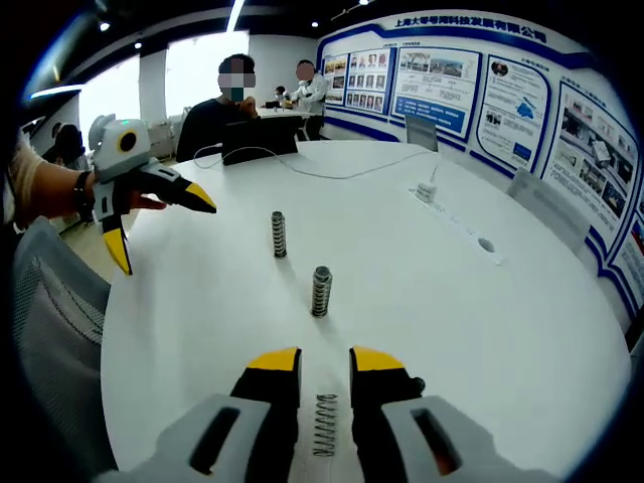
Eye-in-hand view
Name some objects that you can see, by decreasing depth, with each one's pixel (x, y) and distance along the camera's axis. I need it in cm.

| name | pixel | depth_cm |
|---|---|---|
| gray mesh chair | [422, 132] | 159.4 |
| black laptop | [255, 139] | 51.0 |
| white power adapter | [426, 192] | 38.9 |
| white power strip | [482, 245] | 31.2 |
| metal spring | [278, 219] | 21.7 |
| metal spring | [322, 276] | 15.8 |

